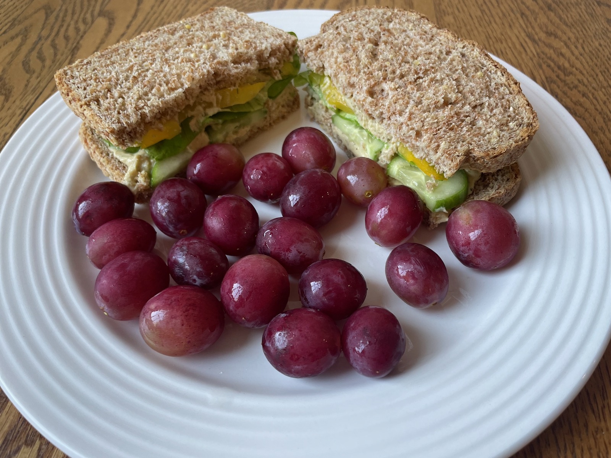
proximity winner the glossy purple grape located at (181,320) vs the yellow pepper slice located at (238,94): the glossy purple grape
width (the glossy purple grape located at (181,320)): 22mm
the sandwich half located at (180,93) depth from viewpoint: 219mm
